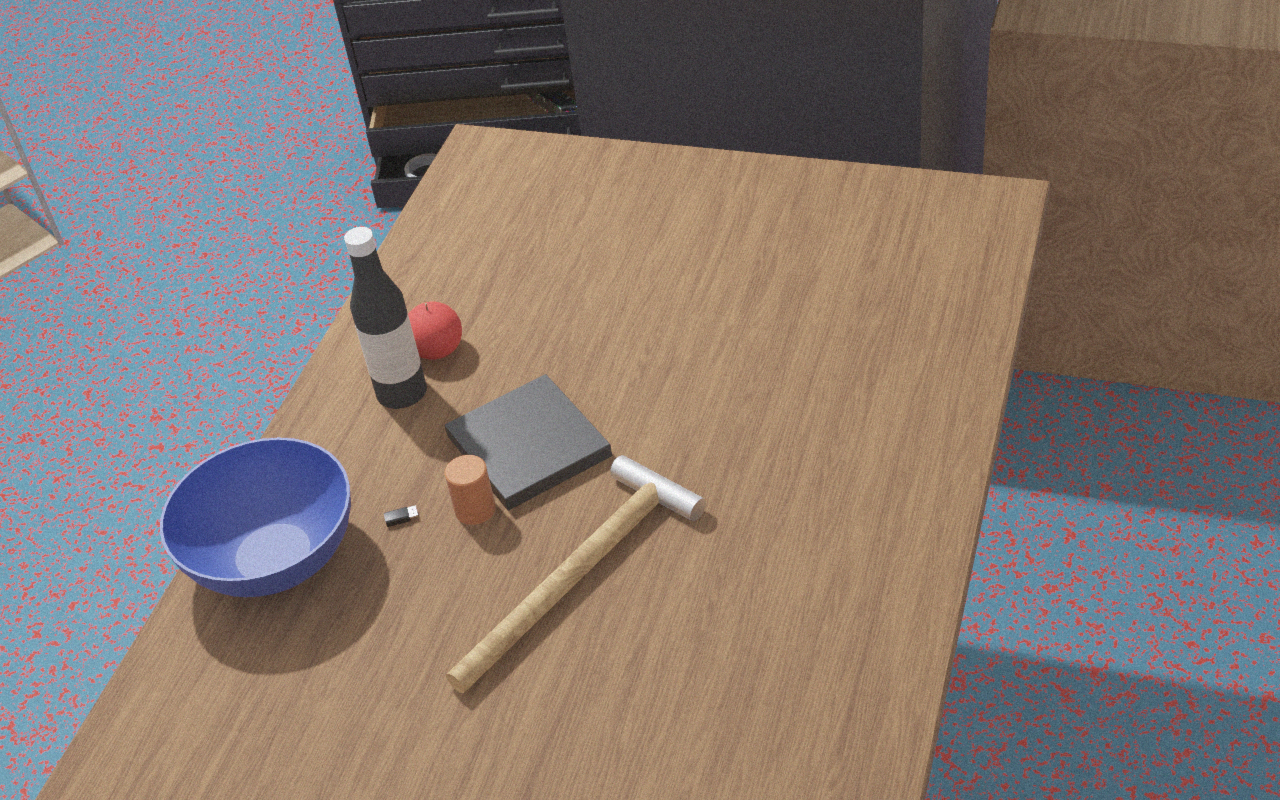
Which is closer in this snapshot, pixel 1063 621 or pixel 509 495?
pixel 509 495

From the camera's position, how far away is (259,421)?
3.161 m

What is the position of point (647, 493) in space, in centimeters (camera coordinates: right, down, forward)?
(0.8, 9.8, 175.6)

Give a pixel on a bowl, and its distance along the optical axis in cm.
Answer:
(257, 516), 181.2 cm

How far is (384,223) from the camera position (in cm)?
356.3

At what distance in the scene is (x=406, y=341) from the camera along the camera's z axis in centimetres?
186.9

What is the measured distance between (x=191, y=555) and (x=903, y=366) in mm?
806

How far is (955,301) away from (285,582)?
83.3 centimetres

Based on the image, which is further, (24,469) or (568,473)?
(24,469)

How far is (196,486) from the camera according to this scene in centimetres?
178.2

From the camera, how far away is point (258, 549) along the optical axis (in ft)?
5.849

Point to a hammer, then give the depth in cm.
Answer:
(579, 564), 169.8 cm

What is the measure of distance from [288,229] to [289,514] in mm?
1876

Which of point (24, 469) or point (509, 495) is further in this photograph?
point (24, 469)

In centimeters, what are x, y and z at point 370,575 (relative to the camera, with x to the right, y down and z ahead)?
(-28.2, 18.3, 174.6)

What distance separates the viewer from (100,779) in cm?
159.6

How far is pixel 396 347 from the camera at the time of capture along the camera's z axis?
1.862 metres

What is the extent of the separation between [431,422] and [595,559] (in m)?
0.304

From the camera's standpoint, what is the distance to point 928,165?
2530 millimetres
